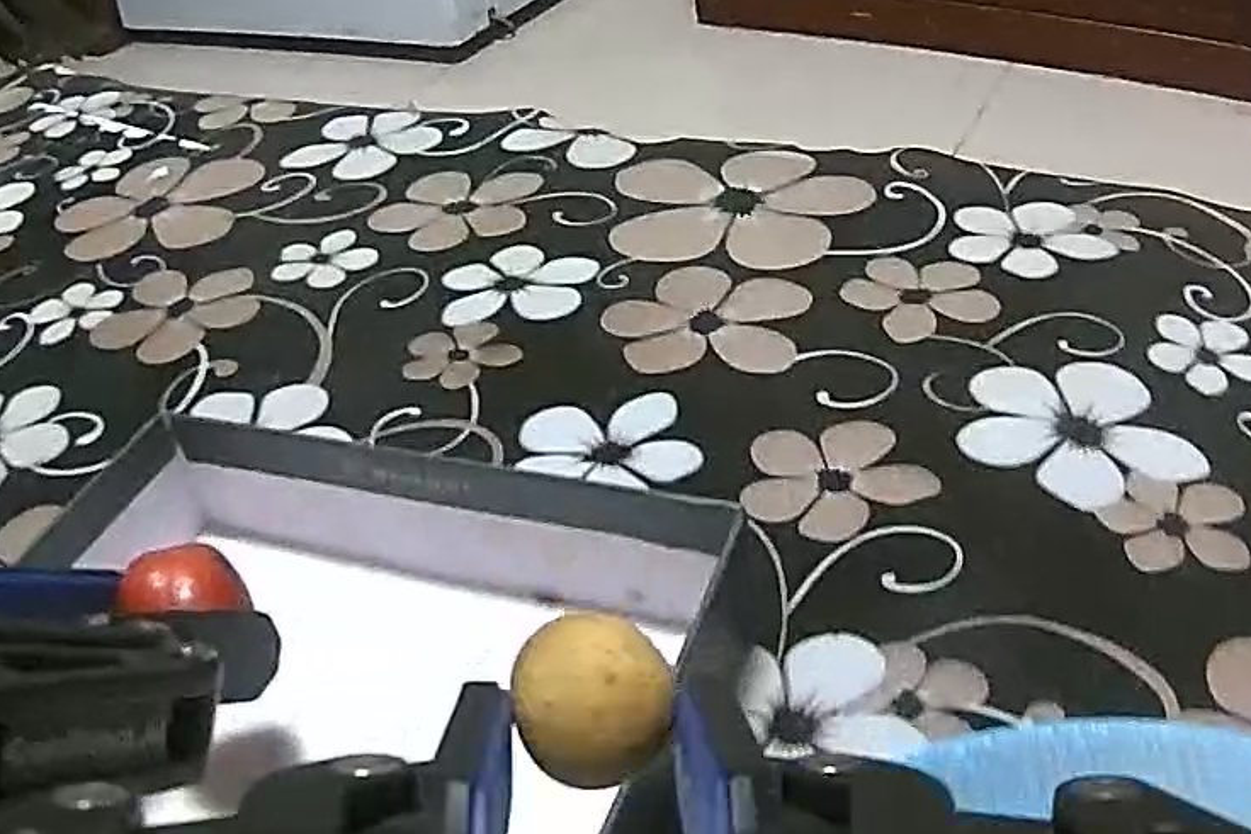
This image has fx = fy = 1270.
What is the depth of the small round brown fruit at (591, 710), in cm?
15.0
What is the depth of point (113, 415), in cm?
43.4
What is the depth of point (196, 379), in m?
0.45
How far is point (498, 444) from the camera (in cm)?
39.5
